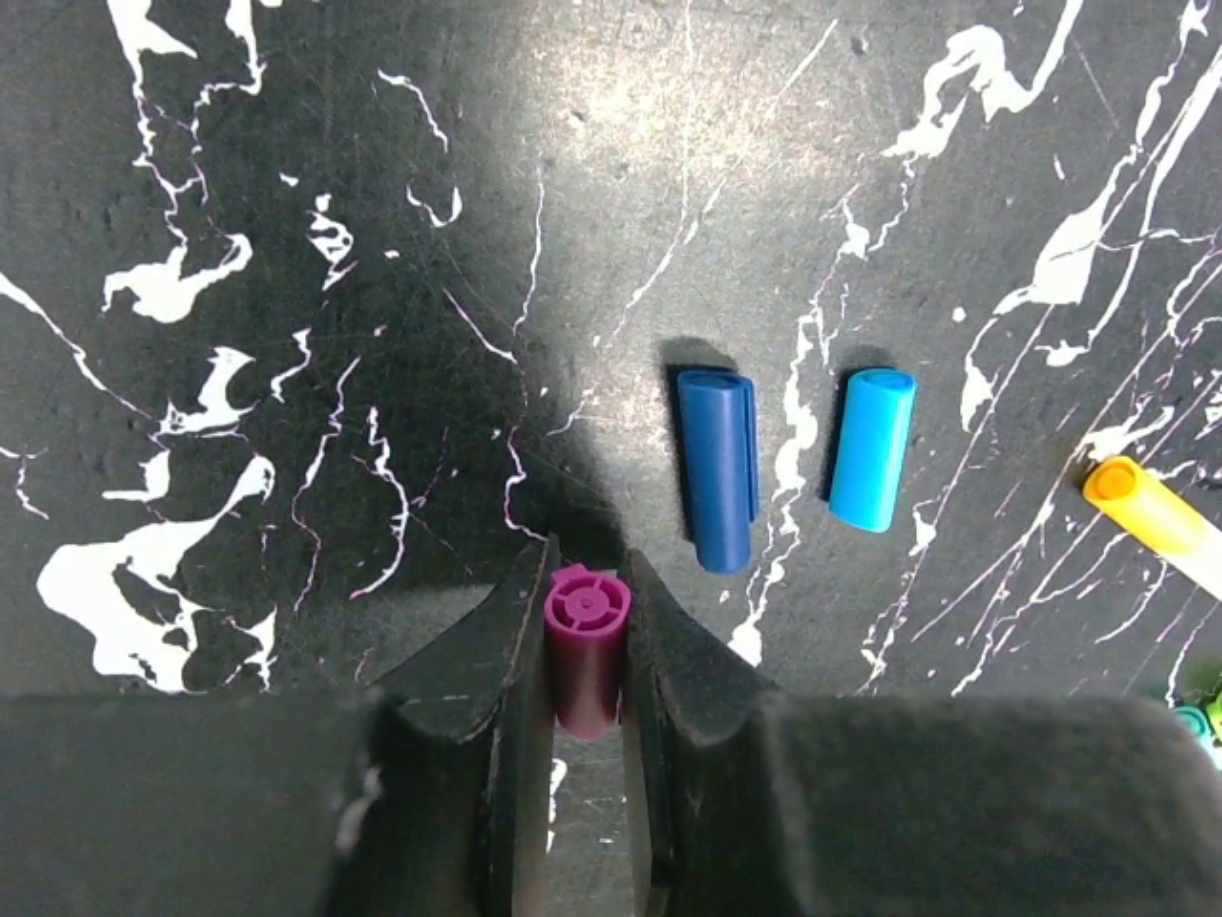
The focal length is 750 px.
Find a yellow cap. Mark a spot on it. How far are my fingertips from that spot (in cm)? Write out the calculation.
Where the fingertips would meet: at (588, 559), depth: about 14.9 cm
Yellow cap: at (1121, 488), depth: about 16.3 cm
Ahead = object depth - fingertip depth = 16.3 - 14.9 = 1.4 cm
Right of the fingertips: about 11.7 cm
Down from the fingertips: about -1.4 cm
Total distance = sqrt(ahead^2 + right^2 + down^2) = sqrt(1.4^2 + 11.7^2 + (-1.4)^2) = 11.9 cm
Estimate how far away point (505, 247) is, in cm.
12.0
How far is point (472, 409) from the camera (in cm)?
13.2
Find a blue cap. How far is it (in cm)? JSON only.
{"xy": [715, 396], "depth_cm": 12.8}
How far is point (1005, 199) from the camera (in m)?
0.13
